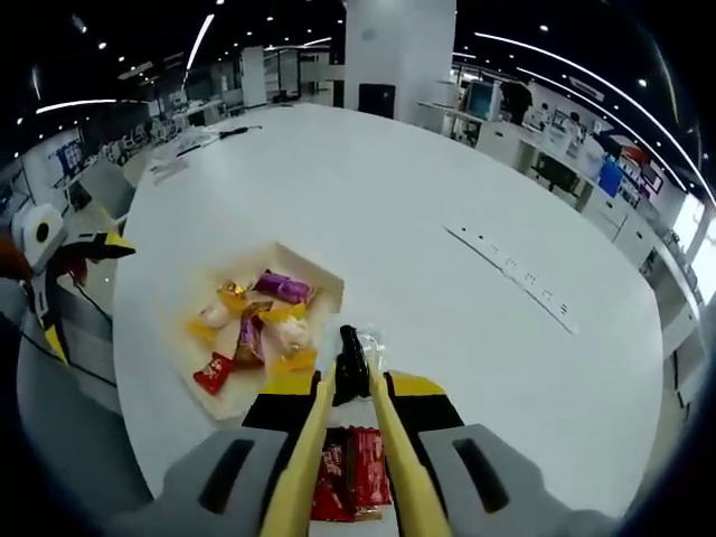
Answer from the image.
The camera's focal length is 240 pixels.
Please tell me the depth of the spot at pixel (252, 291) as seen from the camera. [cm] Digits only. 27.1
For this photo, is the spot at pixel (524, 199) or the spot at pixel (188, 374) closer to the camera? spot at pixel (188, 374)
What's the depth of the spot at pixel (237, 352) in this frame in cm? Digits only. 20.5
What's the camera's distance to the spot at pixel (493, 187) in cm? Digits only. 54.8
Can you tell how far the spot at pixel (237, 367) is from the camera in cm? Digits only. 21.0
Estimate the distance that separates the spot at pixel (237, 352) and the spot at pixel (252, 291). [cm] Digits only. 8.7
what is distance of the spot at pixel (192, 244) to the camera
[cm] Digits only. 34.7
